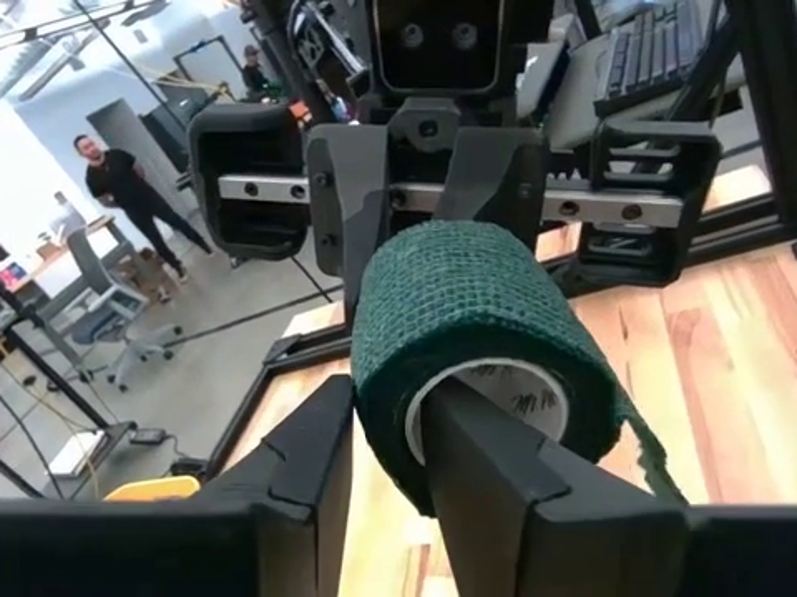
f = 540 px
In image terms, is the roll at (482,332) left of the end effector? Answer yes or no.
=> no
